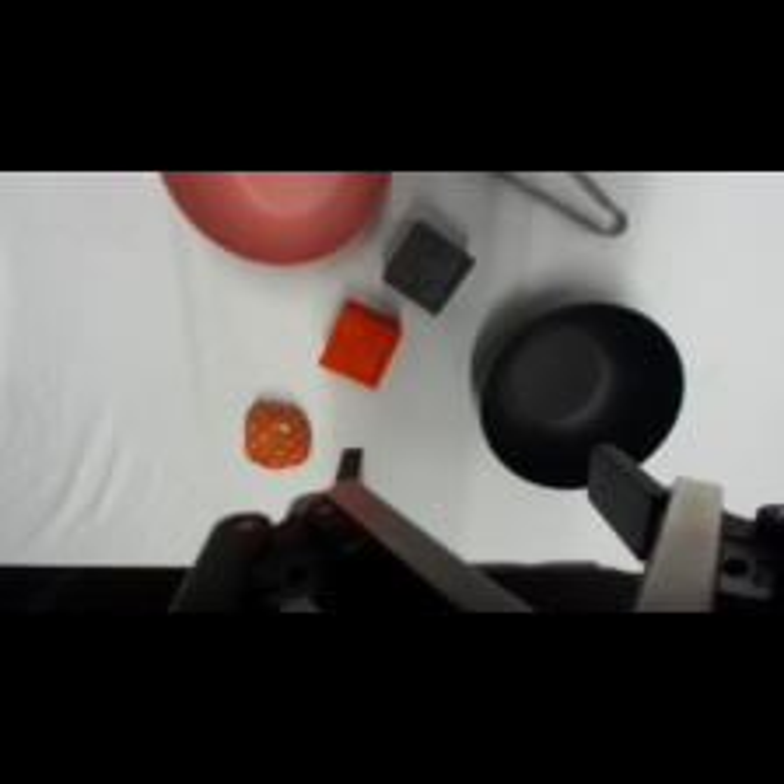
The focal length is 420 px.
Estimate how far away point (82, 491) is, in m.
0.47
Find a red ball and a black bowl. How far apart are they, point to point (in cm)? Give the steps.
Red ball: at (274, 435), depth ~ 40.3 cm
Black bowl: at (579, 390), depth ~ 42.6 cm
Difference in the image plane ~ 30.3 cm
Depth difference = 42.6 - 40.3 = 2.3 cm
Straight-line distance = sqrt(difference in the image plane**2 + depth difference**2) = sqrt(30.3**2 + 2.3**2) = 30.4 cm
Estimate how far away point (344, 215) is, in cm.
34.7
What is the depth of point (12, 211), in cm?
37.2
